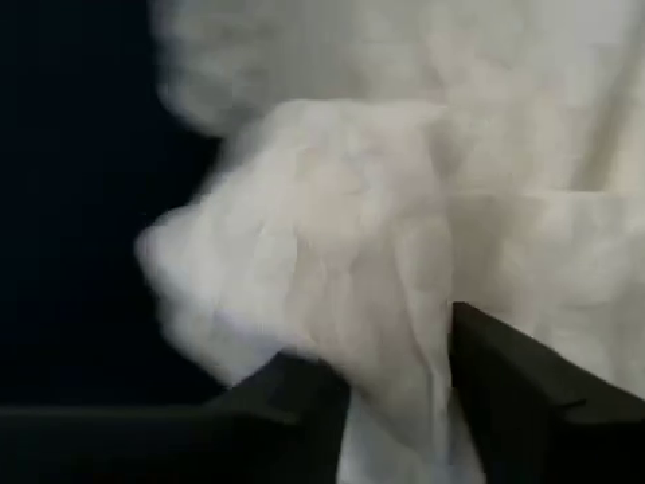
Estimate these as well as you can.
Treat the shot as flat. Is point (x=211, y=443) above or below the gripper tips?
Below.
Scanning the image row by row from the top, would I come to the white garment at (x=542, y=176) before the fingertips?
Yes.
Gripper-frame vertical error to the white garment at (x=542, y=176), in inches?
Up: 1.2 in.
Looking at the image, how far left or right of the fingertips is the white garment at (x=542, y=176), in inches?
Right: 1.7 in.
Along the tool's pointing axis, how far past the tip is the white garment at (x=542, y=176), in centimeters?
~3.5 cm.
